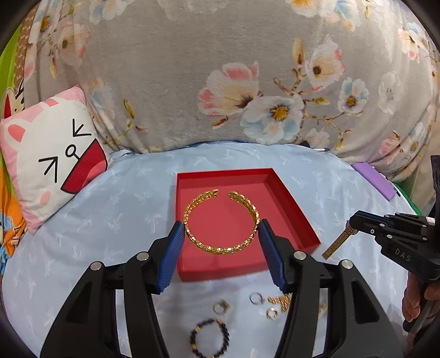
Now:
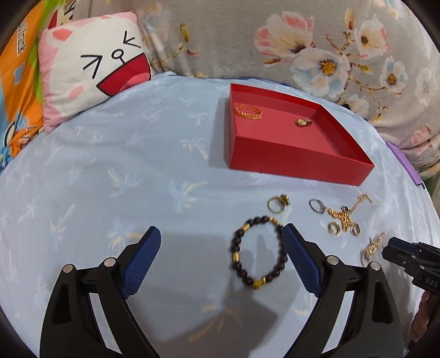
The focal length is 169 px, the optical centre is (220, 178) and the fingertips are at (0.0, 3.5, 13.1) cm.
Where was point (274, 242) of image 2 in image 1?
[219, 334]
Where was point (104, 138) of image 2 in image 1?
[84, 254]
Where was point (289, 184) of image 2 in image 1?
[233, 285]
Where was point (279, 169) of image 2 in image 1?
[224, 274]
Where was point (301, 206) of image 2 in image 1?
[242, 302]
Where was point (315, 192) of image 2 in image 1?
[257, 285]
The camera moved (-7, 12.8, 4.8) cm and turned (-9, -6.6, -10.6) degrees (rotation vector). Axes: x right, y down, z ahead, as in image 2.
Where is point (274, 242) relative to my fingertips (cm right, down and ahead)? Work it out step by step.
Same point in image 1: (219, 334)
Lens distortion: too large to triangulate
Depth by eye ≈ 14.7 cm
Right of the camera ≈ 5.1 cm
Down from the camera ≈ 6.1 cm
Offset = (right, down, depth) − fingertips = (5.1, 6.1, 14.7) − (0.0, 3.5, 13.1) = (5.1, 2.6, 1.6) cm
Between the fingers? no
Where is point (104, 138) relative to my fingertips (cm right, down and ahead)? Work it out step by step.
Same point in image 1: (84, 254)
Lens distortion: too large to triangulate
Depth by eye ≈ 22.6 cm
Right of the camera ≈ -19.0 cm
Down from the camera ≈ -6.7 cm
Offset = (right, down, depth) − fingertips = (-19.0, -6.7, 22.6) − (0.0, 3.5, 13.1) = (-19.0, -10.2, 9.5) cm
Between the fingers? no
